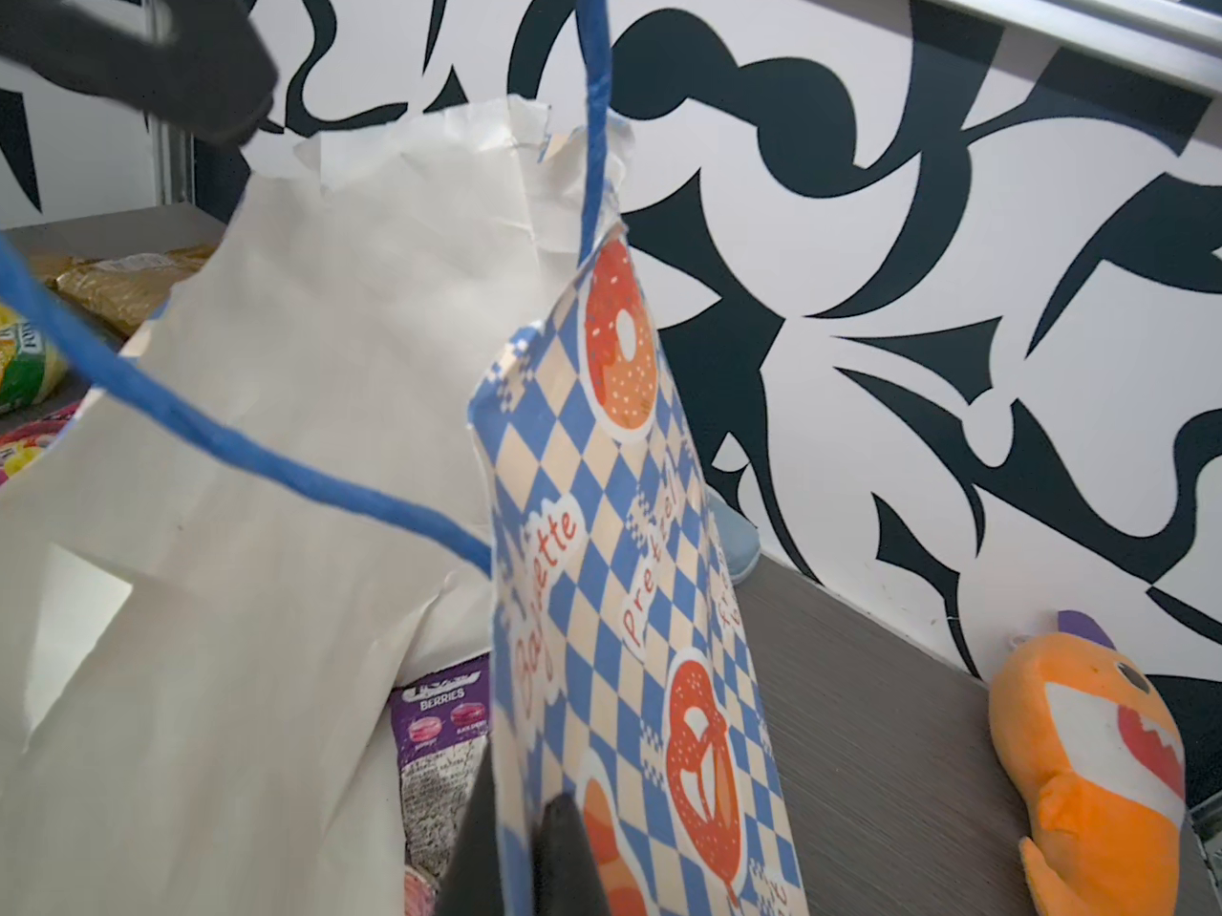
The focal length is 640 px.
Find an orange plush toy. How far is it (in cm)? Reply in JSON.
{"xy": [1082, 725], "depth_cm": 41.0}
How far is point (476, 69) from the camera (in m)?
0.589
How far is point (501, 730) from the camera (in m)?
0.076
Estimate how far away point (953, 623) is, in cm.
57.0
